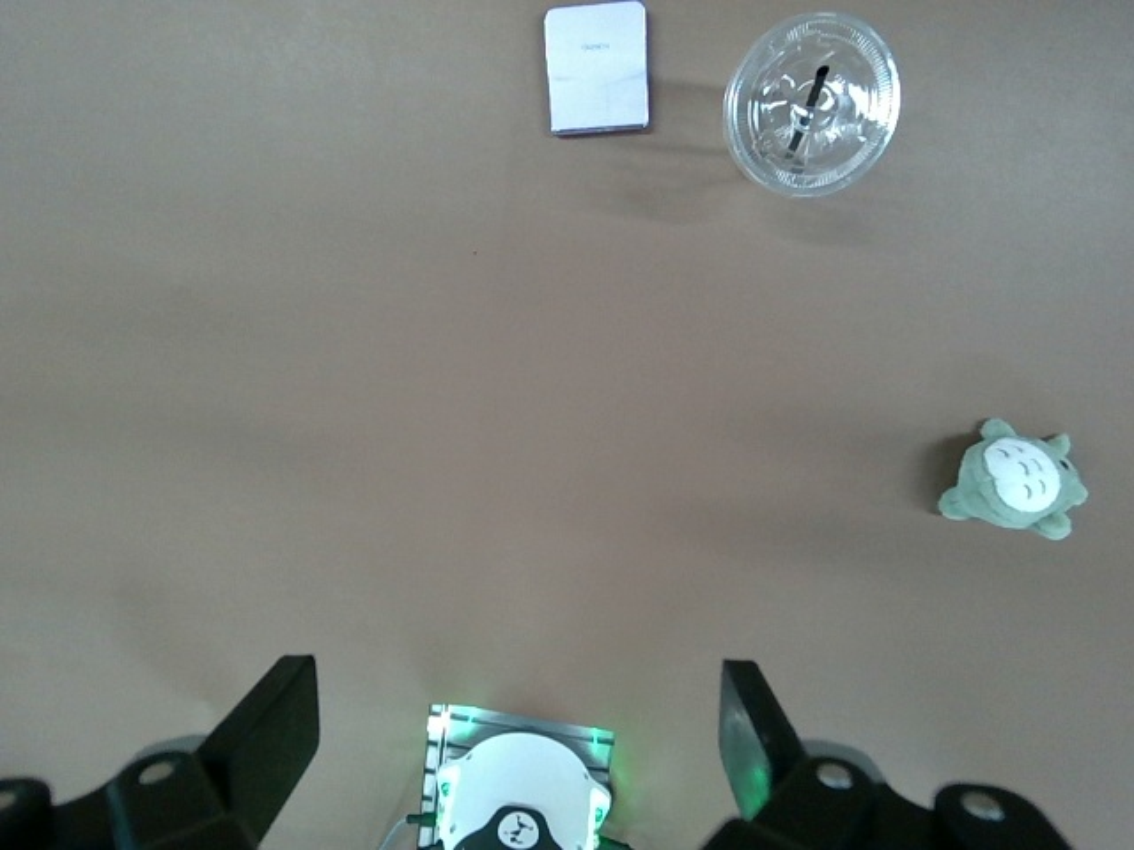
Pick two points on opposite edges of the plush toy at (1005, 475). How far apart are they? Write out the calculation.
Physical size ≈ 11.2 cm
Opposite edges: (960, 465), (1086, 495)
Apparent size = sqrt((1086 - 960)^2 + (495 - 465)^2) = 130 px
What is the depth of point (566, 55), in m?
0.509
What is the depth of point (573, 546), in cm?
65.3
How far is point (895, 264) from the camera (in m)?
0.554
